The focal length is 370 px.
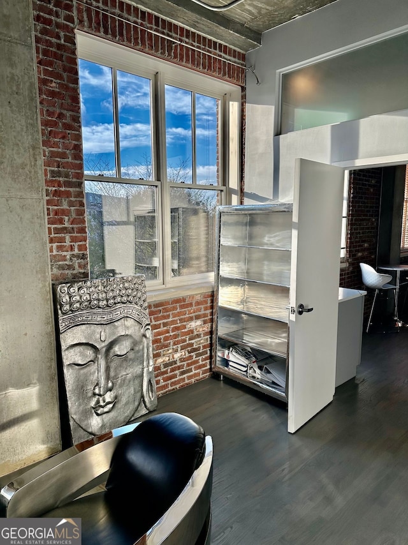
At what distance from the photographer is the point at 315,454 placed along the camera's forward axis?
8.85 feet

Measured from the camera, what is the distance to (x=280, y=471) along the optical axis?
8.30 feet

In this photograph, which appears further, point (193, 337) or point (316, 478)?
point (193, 337)

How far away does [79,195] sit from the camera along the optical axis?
9.31 feet

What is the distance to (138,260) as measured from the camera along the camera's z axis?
3.48 m

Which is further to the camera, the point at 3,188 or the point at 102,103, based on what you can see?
the point at 102,103

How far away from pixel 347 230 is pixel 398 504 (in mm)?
4144

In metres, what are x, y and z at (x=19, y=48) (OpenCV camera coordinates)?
(-1.21, -1.47, 2.40)

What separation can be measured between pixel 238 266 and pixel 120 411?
1809mm

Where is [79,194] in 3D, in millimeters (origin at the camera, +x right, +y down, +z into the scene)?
(-966, -605, 2838)

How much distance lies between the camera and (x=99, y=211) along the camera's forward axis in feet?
10.4

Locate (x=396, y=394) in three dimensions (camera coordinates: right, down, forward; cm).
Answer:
(188, 119, 358)

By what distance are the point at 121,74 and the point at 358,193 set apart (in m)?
4.03

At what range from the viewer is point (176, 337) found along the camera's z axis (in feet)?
12.1

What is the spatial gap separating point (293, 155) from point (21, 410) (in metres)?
3.28

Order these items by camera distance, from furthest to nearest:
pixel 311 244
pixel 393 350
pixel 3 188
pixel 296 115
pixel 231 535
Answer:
pixel 393 350 > pixel 296 115 > pixel 311 244 > pixel 3 188 > pixel 231 535

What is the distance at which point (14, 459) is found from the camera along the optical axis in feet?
8.50

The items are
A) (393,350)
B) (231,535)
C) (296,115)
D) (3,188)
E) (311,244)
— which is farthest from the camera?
(393,350)

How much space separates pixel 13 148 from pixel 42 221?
509 mm

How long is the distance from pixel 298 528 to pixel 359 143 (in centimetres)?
293

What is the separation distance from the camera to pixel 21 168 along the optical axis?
8.16 feet

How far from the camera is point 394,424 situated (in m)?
3.07

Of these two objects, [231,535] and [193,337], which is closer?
[231,535]
